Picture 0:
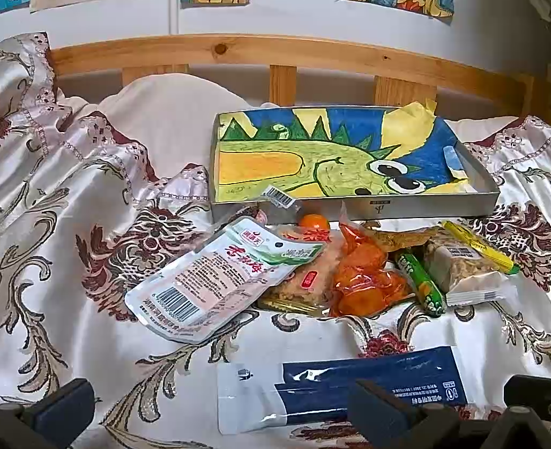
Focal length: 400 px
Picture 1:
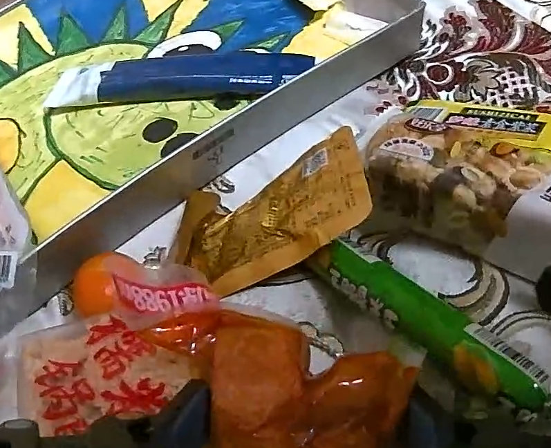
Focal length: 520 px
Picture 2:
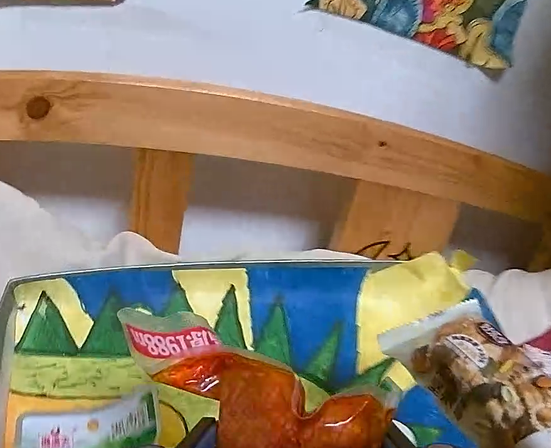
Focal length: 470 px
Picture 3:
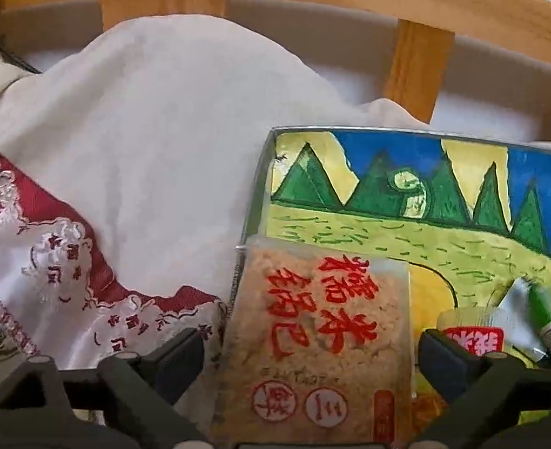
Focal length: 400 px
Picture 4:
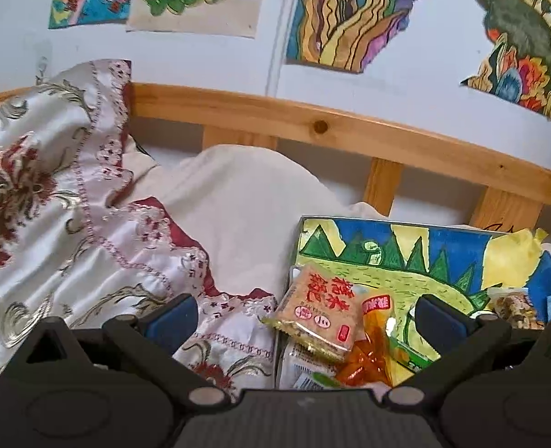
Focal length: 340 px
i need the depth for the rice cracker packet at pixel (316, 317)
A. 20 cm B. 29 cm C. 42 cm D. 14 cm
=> B. 29 cm
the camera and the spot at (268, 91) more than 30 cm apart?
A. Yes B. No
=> A. Yes
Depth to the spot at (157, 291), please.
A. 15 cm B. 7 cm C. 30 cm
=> C. 30 cm
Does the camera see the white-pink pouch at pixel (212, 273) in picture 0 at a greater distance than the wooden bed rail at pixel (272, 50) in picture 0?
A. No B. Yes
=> A. No
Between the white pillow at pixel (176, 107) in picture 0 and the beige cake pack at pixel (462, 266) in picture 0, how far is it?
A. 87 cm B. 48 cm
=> B. 48 cm
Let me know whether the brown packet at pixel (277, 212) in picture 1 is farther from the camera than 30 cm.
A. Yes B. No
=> B. No
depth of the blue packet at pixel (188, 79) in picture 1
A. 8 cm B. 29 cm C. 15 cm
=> B. 29 cm
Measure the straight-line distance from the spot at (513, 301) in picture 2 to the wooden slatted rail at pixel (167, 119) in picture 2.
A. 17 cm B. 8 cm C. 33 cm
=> C. 33 cm
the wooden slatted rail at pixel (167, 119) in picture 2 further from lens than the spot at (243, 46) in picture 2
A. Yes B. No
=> B. No
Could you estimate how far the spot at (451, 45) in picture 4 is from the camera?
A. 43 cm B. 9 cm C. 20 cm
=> A. 43 cm
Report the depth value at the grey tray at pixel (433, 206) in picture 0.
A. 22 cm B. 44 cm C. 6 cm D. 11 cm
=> B. 44 cm
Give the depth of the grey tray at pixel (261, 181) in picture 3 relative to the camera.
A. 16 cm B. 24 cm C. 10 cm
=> B. 24 cm
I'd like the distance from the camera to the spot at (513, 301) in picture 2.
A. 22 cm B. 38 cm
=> B. 38 cm
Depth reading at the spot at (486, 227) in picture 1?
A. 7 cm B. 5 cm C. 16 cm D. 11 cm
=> C. 16 cm
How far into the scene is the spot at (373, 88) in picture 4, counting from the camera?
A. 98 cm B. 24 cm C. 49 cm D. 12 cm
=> C. 49 cm
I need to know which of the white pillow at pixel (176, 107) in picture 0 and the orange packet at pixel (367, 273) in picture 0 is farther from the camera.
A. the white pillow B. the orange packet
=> A. the white pillow
